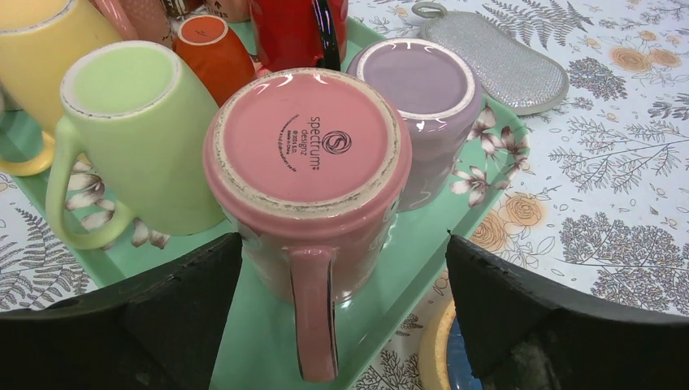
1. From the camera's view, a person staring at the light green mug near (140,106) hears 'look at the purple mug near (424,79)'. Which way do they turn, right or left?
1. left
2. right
2.
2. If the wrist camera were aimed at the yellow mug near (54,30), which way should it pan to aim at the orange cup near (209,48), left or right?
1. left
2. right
2.
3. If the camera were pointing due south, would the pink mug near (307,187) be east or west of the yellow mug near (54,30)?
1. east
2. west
2.
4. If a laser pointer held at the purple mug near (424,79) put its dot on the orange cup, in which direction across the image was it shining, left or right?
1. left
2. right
1.
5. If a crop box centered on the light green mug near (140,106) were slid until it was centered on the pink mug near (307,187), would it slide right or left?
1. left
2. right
2.
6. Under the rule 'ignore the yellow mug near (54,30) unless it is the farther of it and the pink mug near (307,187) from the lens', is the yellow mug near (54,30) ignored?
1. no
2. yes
1.
